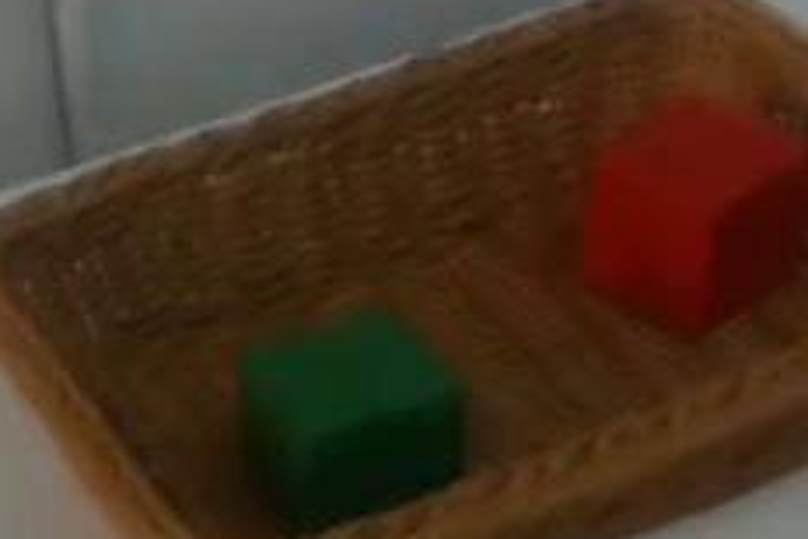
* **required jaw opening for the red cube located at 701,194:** 2.9 in
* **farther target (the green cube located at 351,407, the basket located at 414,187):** the basket
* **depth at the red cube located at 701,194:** 25.6 in
